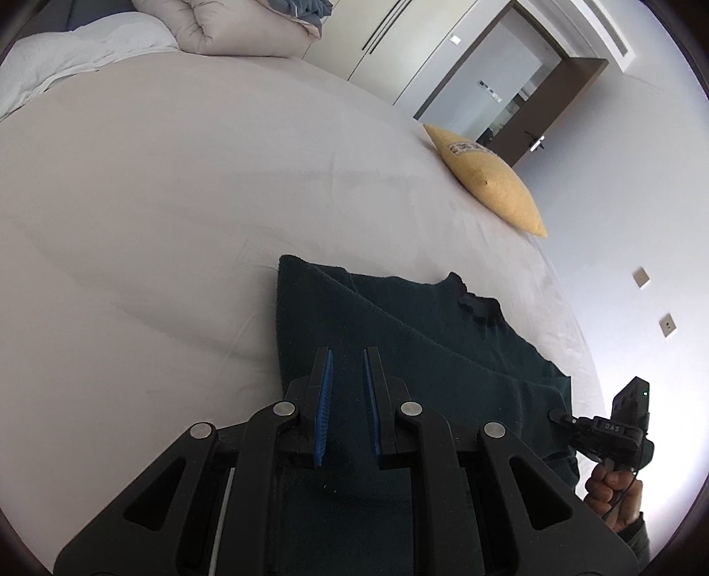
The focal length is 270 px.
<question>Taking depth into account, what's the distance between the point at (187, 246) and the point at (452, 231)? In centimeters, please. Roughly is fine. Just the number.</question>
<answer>44</answer>
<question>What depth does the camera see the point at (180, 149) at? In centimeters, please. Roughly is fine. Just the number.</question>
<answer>26</answer>
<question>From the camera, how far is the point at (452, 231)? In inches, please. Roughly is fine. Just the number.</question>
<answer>19</answer>
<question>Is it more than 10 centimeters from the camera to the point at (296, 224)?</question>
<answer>yep</answer>
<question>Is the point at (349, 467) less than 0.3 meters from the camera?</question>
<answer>yep</answer>
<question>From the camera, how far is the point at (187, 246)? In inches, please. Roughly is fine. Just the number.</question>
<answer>8</answer>
